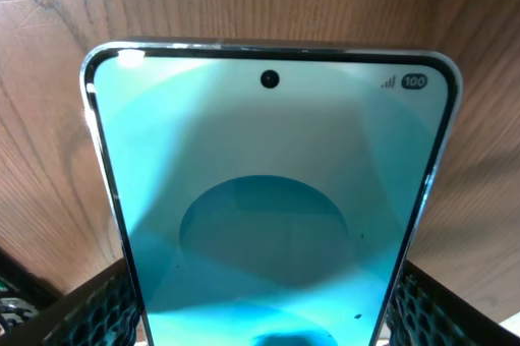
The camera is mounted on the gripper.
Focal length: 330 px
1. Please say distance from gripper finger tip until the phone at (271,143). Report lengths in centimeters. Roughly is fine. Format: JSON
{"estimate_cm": 5}
